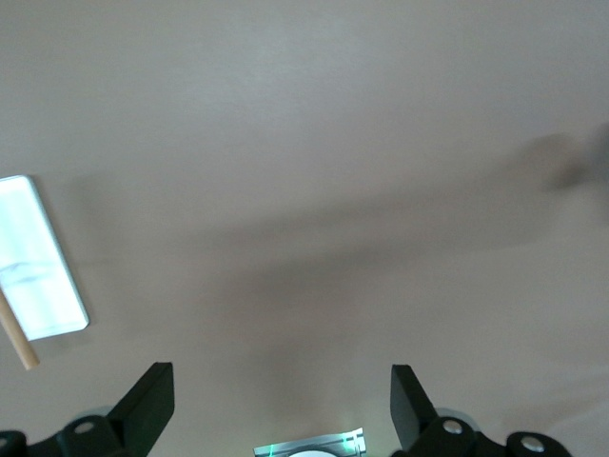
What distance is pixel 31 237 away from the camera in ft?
1.712

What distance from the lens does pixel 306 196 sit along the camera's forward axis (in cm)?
52.5

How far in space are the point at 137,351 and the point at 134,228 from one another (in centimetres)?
20.4

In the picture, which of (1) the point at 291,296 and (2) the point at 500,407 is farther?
(2) the point at 500,407

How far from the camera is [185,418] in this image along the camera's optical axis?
0.624 m

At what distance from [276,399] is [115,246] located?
35.7 centimetres

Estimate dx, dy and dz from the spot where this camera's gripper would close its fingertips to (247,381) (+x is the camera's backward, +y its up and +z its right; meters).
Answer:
(-0.443, -0.183, -0.088)

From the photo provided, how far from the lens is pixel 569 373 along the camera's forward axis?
2.056ft

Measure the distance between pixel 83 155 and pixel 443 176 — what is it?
501mm

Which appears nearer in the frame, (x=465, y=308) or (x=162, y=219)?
(x=162, y=219)

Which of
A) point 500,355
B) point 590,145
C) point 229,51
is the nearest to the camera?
point 229,51

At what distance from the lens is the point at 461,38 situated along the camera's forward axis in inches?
18.71

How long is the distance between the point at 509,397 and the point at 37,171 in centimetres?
82.3

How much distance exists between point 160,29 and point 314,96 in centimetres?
21.0

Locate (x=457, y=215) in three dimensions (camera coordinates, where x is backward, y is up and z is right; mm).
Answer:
(-541, 25, 220)

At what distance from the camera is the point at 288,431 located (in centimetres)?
63.9

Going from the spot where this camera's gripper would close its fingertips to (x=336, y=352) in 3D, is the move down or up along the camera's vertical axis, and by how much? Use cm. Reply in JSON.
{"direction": "down", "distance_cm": 13.3}

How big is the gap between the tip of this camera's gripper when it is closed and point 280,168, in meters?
0.381

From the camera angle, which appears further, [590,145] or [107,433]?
[590,145]

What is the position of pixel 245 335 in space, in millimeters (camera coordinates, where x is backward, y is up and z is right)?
(-584, -163, -97)

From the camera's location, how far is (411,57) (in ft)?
1.572

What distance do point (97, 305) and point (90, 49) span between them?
1.177ft

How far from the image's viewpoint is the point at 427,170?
1.711 feet

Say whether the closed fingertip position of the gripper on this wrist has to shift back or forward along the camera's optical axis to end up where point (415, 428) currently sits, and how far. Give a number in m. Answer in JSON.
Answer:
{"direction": "back", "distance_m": 0.049}

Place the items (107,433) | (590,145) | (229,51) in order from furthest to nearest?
(590,145), (229,51), (107,433)

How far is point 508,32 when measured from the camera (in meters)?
0.475

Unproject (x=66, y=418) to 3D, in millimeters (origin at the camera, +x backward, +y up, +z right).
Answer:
(-614, -312, -405)
